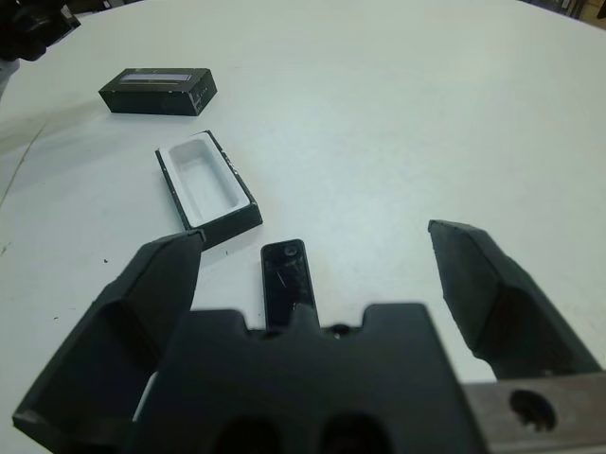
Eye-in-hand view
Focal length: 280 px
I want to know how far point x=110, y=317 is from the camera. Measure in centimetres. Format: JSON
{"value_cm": 7.0}

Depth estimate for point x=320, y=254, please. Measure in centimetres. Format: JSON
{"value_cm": 19.1}

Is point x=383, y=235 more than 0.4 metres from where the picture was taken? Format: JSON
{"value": false}

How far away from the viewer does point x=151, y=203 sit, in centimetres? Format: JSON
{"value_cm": 23.2}

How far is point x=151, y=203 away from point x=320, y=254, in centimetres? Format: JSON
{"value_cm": 15.0}

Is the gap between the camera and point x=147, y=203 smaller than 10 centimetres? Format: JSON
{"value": false}

